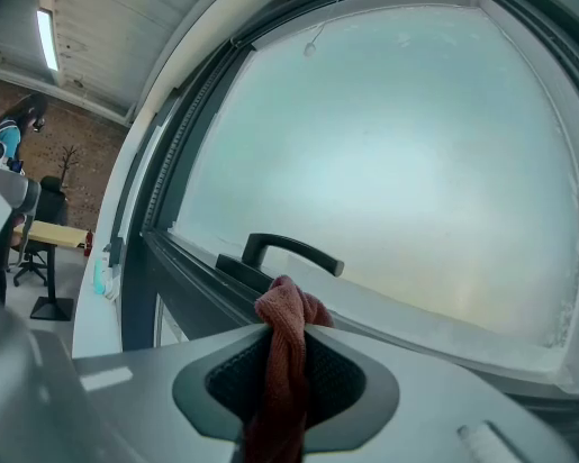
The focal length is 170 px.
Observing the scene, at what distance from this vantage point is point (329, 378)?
0.065 meters

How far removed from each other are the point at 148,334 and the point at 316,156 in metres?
0.736

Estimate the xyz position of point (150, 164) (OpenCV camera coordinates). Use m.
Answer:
(-0.406, -0.201, 0.401)

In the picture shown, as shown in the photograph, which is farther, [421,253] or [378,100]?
[378,100]

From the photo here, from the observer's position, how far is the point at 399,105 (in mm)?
170

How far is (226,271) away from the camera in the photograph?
206 mm

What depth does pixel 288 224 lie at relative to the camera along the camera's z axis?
22.0 cm

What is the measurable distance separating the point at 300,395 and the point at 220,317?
0.310 ft

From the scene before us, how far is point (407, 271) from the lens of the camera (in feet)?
0.446

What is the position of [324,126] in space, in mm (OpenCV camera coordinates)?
(50, -154, 226)

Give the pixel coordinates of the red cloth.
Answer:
(281, 388)

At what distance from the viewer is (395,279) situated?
5.52 inches

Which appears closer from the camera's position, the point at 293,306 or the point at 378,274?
the point at 293,306

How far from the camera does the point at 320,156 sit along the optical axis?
0.217m

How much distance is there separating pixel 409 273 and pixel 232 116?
0.525 meters

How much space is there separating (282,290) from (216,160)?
0.398 m

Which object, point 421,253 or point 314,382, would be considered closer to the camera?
point 314,382

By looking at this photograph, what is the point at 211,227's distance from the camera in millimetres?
324
